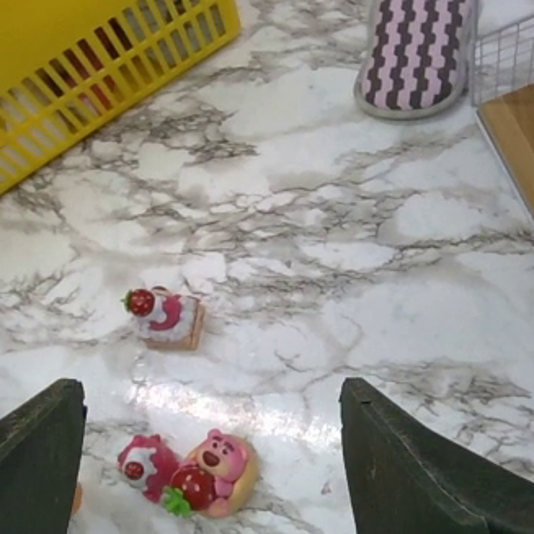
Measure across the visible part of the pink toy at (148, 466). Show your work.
Actual span ≈ 3.8 cm
Edge pixels: (132, 485), (167, 446)
Span in the image = √((167 - 132)² + (485 - 446)²) = 52 px
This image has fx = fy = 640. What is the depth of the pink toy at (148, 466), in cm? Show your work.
Depth = focal length · actual span / span in the image = 640 · 3.8 / 52 = 46.8 cm
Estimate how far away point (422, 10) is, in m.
0.561
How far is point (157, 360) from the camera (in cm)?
54.2
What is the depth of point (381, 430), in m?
0.107
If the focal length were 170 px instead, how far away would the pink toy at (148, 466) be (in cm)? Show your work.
Depth = focal length · actual span / span in the image = 170 · 3.8 / 52 = 12.4 cm
